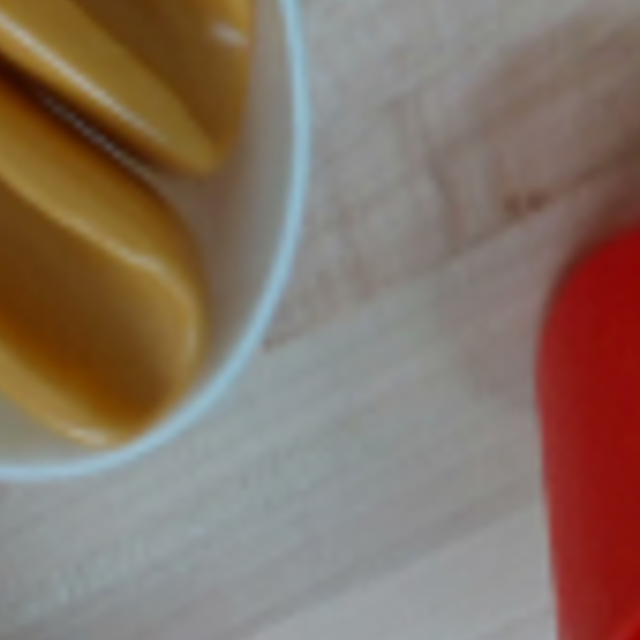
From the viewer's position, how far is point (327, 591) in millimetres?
274

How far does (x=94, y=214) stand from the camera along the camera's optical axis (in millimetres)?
151

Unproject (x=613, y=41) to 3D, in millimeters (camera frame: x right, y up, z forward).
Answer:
(62, 44, 198)

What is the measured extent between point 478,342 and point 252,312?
3.57 inches

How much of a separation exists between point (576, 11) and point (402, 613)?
14.7 cm

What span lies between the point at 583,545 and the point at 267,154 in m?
0.083

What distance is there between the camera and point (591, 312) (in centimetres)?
21.0

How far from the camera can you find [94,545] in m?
0.259

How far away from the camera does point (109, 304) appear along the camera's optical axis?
155 mm

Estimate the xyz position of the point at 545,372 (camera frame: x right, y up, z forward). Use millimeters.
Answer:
(54, -9, 219)

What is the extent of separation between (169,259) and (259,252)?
0.59 inches

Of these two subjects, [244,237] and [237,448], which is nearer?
[244,237]

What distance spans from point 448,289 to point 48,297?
10.4 centimetres

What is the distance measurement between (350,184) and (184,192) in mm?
56

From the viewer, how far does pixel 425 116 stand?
0.670 ft

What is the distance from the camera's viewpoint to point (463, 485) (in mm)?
257

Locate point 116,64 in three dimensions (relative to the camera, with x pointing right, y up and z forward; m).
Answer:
(-0.032, 0.030, 0.151)

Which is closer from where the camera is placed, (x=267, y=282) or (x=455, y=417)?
(x=267, y=282)

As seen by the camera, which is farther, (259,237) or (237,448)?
(237,448)

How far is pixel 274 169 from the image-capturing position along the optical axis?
6.15 inches

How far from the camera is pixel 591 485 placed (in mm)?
182
